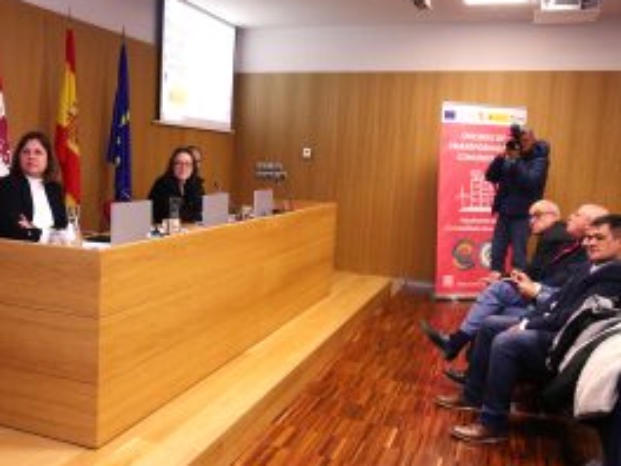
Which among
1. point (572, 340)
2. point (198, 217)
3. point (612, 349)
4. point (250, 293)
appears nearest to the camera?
point (612, 349)

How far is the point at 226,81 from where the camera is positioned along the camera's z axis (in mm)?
8360

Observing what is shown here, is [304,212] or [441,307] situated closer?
[304,212]

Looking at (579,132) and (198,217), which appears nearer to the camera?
(198,217)

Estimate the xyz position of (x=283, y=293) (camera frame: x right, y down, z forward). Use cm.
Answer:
(-20, 43, 520)

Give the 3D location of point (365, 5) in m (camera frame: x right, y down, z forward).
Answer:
(0.50, -2.14, 7.27)

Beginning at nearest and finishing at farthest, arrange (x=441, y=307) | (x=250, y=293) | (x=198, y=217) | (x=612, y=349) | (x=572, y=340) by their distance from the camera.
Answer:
(x=612, y=349) → (x=572, y=340) → (x=250, y=293) → (x=198, y=217) → (x=441, y=307)

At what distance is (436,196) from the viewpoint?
816 centimetres

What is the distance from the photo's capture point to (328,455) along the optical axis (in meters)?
3.48

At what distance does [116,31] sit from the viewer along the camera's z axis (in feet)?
20.6

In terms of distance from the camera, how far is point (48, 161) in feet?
12.3

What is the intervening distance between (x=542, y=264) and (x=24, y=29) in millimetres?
3805

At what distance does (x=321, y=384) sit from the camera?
181 inches

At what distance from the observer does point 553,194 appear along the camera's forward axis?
7.79 m

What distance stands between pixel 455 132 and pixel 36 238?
496cm

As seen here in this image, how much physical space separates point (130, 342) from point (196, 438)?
19.5 inches

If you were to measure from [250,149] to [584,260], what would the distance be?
5.20 meters

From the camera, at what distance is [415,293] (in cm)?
807

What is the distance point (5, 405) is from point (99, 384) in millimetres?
495

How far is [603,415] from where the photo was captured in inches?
111

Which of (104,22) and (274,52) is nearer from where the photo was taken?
(104,22)

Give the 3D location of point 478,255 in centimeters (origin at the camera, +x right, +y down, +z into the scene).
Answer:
(168, 24, 763)

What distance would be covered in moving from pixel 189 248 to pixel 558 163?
5245 mm
